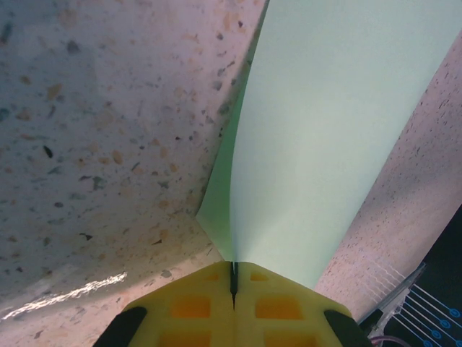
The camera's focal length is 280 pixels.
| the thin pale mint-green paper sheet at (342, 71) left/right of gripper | right |
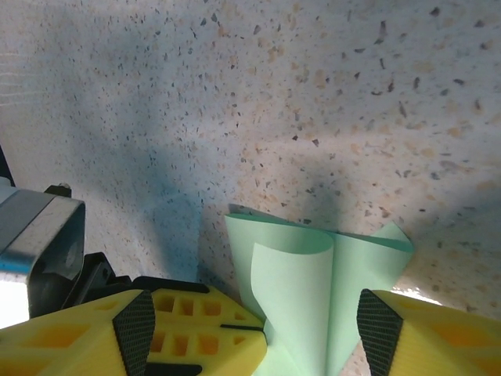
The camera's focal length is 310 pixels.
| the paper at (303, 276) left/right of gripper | right |
